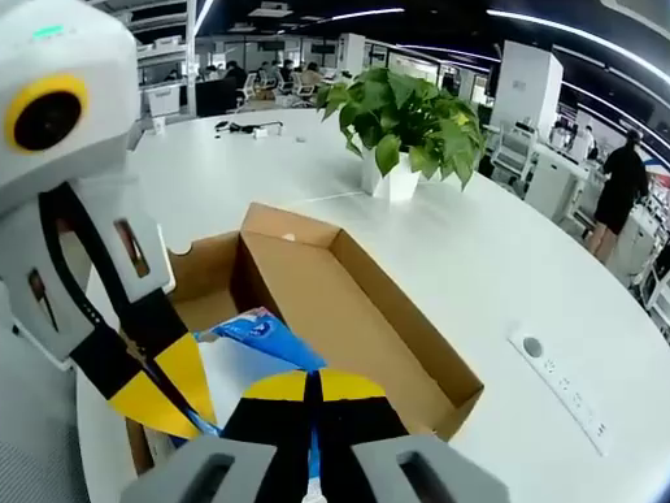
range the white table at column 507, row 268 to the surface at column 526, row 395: 27.7 centimetres
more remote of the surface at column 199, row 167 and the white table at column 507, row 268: The surface at column 199, row 167
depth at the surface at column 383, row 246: 48.4 centimetres
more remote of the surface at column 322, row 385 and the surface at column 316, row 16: The surface at column 316, row 16
